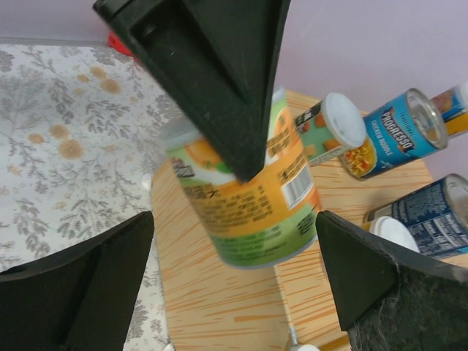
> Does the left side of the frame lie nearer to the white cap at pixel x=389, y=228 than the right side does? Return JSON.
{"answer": "no"}
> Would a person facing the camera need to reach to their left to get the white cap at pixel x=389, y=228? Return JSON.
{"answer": "yes"}
